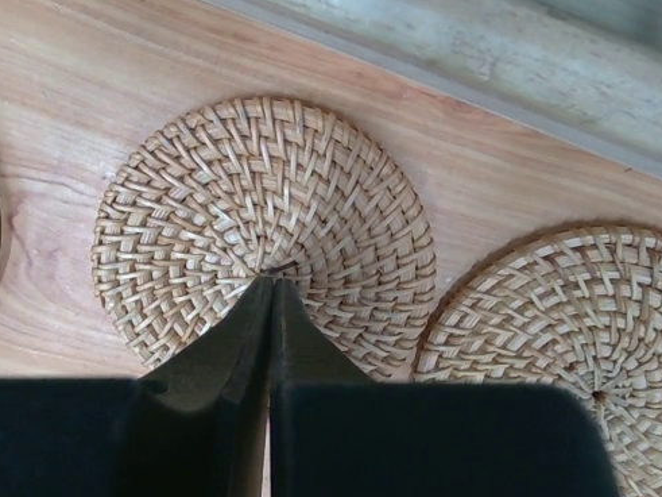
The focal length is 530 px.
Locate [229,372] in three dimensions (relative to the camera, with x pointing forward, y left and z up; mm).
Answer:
(82, 16, -19)

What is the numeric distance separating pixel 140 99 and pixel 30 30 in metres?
0.035

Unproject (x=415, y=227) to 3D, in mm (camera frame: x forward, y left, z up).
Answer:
(148, -23, 6)

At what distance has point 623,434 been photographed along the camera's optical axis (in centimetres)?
16.8

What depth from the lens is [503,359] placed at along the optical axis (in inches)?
6.36

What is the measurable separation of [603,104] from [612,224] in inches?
2.81

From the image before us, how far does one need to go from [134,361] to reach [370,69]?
0.114 m

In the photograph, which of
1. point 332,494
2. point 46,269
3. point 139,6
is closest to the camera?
point 332,494

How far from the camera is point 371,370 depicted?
161 millimetres

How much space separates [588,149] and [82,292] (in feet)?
0.501

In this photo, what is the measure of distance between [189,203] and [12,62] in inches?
2.50

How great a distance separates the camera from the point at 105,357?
0.164 meters

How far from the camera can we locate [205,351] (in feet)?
0.300

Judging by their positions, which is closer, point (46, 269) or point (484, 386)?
point (484, 386)

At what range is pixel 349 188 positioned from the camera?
14.3 cm

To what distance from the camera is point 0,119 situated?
0.142 m

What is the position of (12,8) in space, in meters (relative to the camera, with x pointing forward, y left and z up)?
(0.134, 0.087, 0.066)

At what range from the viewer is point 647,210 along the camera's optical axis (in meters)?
0.153

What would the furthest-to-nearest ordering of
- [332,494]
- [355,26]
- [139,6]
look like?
[139,6] > [355,26] > [332,494]

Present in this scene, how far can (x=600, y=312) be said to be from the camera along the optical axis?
15.9 cm

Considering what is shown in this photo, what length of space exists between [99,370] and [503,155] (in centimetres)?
14.0

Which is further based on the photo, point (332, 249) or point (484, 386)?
point (332, 249)
